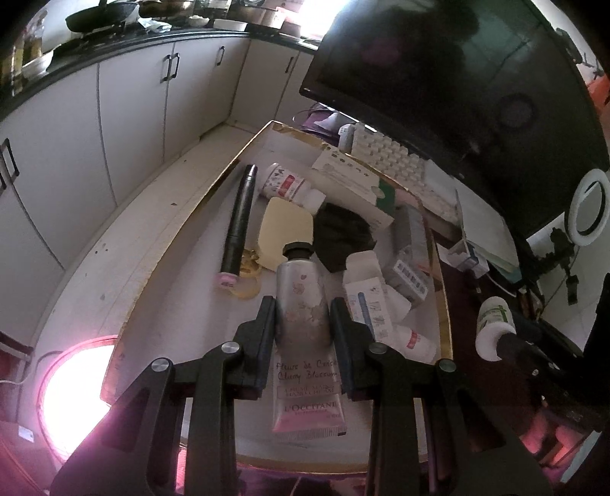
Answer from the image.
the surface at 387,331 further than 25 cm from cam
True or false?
false
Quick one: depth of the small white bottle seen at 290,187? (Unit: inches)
~8.0 in
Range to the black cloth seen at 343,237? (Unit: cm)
~20.4 cm
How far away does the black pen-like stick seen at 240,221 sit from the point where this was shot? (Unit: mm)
~174 mm
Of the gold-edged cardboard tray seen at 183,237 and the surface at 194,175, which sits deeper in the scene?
the surface at 194,175
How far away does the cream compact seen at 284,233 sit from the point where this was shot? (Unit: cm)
~18.3 cm
